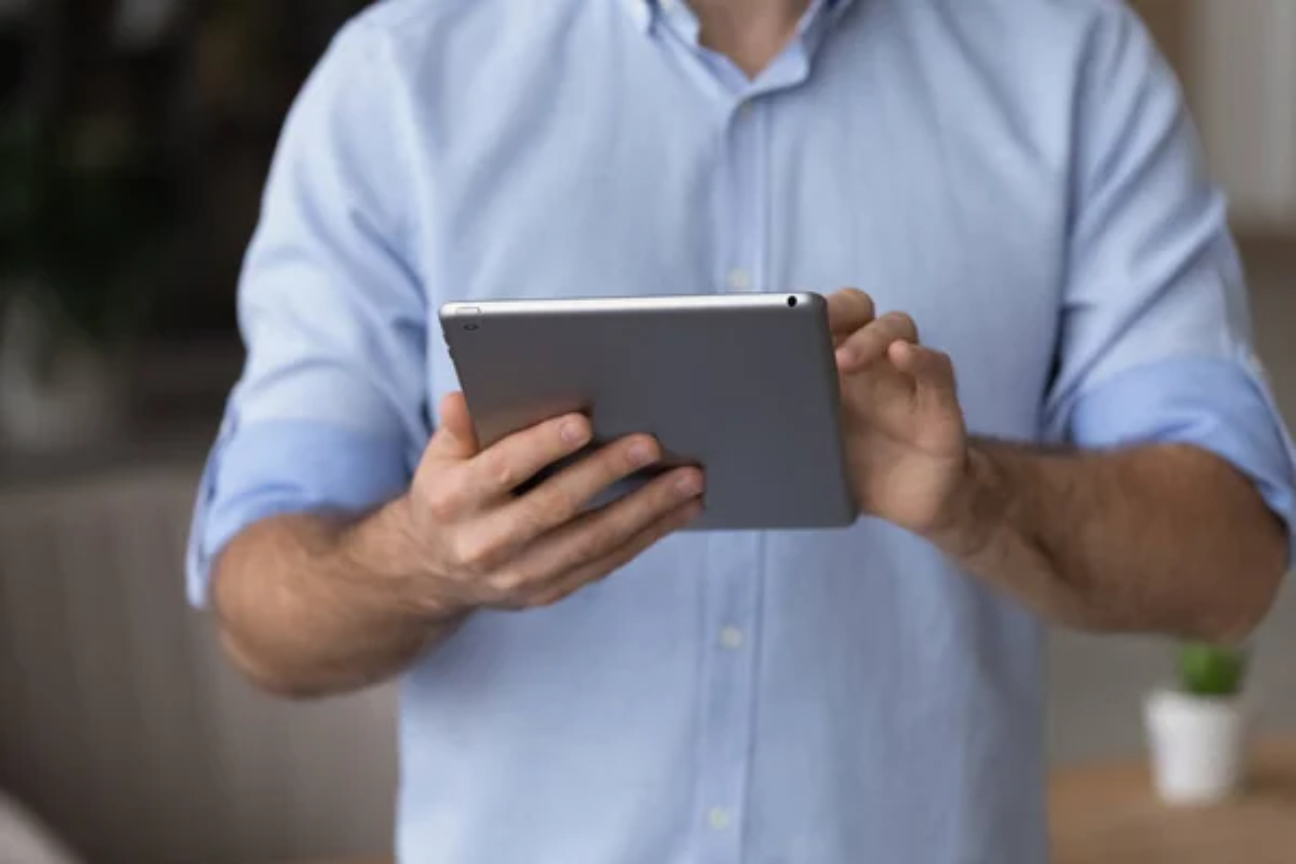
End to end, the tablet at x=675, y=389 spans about 0.23m.
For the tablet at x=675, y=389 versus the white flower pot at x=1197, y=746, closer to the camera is the tablet.
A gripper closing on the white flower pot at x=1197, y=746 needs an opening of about 0.09m.
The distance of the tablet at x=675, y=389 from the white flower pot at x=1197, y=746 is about 1.12m.
